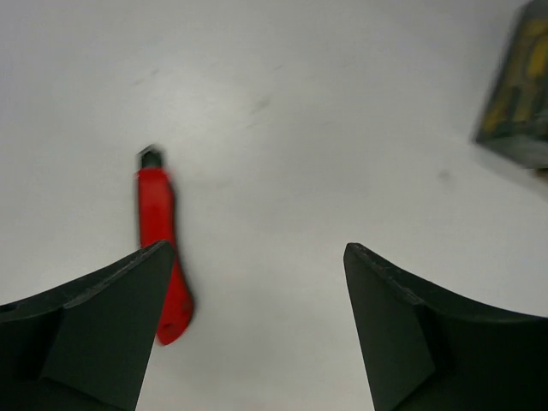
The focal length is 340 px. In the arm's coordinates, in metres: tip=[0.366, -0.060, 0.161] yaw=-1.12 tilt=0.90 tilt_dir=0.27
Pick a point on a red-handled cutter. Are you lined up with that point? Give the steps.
Red-handled cutter: pixel (155, 188)
Spot straight below the gripper: (226, 230)
Gap right in the picture ≈ -0.058 m
Gap up in the picture ≈ 0.035 m
Picture right, in the arm's axes = (cos(yaw), sin(yaw)) = (cos(-1.12), sin(-1.12)) = (0.436, -0.900)
Picture up, in the arm's axes = (-sin(yaw), cos(yaw)) = (0.900, 0.436)
Move = gap right × picture right + gap up × picture up = -0.058 × (0.436, -0.900) + 0.035 × (0.900, 0.436) = (0.006, 0.067) m
Target = tip + move = (0.366, -0.060) + (0.006, 0.067) = (0.372, 0.007) m
Distance to move = √(0.006² + 0.067²) = 0.067 m
Lined up (within 0.02 m)? 0.067 ≥ 0.02, so no
